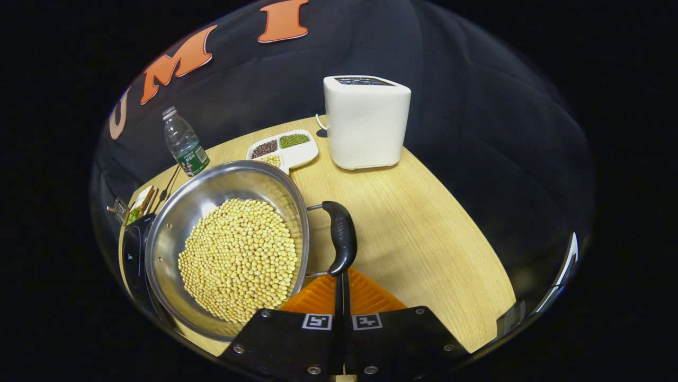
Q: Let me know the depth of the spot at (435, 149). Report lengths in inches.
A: 21.7 in
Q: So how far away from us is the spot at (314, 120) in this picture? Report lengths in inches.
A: 17.9 in
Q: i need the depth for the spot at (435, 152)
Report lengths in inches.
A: 21.9 in
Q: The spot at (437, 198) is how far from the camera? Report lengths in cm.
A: 23.2 cm
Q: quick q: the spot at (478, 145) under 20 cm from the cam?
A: No
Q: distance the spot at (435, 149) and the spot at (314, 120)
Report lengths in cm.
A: 45.4 cm
